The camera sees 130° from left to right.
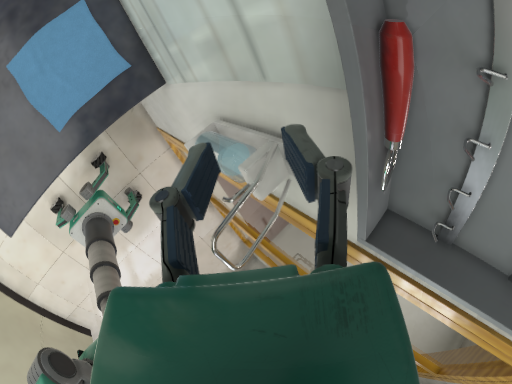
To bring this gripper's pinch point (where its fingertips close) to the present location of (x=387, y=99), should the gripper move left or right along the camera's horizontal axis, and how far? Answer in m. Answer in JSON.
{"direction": "right", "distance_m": 0.090}

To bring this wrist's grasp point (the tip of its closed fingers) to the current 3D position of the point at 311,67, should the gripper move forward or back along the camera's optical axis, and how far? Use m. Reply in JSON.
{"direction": "forward", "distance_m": 0.082}

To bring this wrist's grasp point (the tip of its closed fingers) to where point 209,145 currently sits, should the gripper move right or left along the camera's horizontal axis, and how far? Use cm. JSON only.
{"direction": "left", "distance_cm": 2.3}

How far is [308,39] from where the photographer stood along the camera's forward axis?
181 millimetres

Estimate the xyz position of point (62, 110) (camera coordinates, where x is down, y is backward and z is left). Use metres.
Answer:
(-0.219, -0.420, 0.519)

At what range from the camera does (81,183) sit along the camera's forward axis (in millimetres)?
1204

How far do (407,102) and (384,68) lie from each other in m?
0.028

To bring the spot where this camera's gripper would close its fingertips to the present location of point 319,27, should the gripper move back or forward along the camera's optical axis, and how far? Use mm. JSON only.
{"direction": "forward", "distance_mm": 36}

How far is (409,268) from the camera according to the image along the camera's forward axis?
0.191 m

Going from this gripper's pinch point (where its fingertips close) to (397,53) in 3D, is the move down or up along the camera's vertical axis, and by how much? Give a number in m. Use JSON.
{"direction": "up", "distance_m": 0.060}

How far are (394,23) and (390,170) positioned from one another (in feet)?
0.440

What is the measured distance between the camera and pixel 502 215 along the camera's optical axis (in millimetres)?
109

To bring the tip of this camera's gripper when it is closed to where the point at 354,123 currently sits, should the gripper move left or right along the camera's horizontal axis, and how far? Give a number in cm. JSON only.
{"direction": "right", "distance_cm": 6.9}

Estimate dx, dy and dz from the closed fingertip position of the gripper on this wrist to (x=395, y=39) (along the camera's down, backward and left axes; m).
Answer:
(-0.066, 0.038, -0.081)

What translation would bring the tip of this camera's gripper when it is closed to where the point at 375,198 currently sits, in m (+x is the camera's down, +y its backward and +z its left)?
(0.025, -0.069, -0.118)

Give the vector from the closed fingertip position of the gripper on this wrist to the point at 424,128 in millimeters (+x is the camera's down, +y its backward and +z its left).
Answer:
(-32, -15, -139)

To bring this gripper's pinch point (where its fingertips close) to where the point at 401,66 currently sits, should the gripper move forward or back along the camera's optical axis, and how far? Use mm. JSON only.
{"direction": "back", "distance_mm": 28}

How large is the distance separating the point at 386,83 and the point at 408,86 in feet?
0.048

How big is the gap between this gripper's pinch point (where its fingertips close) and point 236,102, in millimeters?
305

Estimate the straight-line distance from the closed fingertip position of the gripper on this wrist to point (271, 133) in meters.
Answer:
0.271
